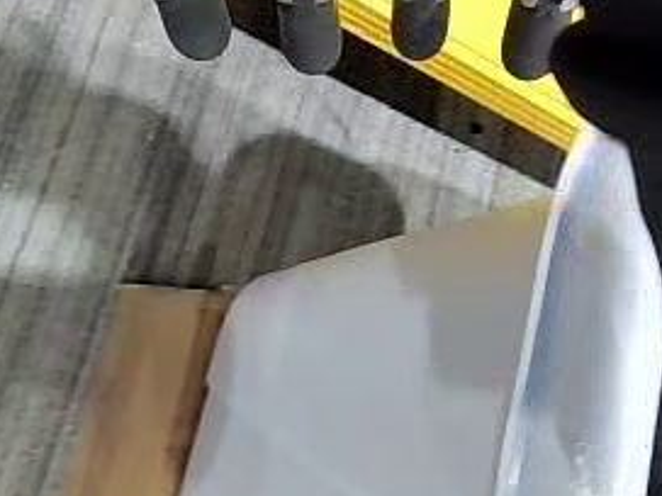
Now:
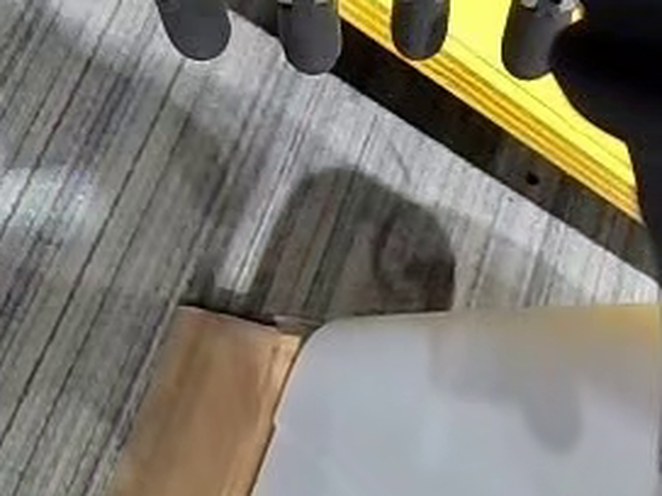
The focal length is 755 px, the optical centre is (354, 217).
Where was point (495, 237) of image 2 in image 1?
[443, 188]
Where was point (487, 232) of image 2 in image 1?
[435, 184]
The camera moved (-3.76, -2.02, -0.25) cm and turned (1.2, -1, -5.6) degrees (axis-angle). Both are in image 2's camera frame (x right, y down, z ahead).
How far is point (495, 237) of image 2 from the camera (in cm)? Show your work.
Match in image 1: (443, 188)
Lens distortion: small
Corrected for the turn = (443, 188) rotated by (-1.2, 1, 5.6) degrees = (458, 213)
Shift in x = 458 - 495 = -37 px
Pixels from centre = 458 - 354 = 104 px
Depth = (focal length · move right - pixels from centre · move ahead) / shift = (755 · (-3.76) - 104 · (-0.25)) / (-37) = (-2838.8 - (-26)) / (-37) = -2812.8 / (-37) = 76.0 cm
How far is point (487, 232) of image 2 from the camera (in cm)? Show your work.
Match in image 1: (435, 184)
Lens distortion: small
Corrected for the turn = (435, 184) rotated by (-1.2, 1, 5.6) degrees = (450, 208)
Shift in x = 450 - 487 = -37 px
Pixels from centre = 450 - 354 = 96 px
Depth = (focal length · move right - pixels from centre · move ahead) / shift = (755 · (-3.76) - 96 · (-0.25)) / (-37) = (-2838.8 - (-24)) / (-37) = -2814.8 / (-37) = 76.1 cm
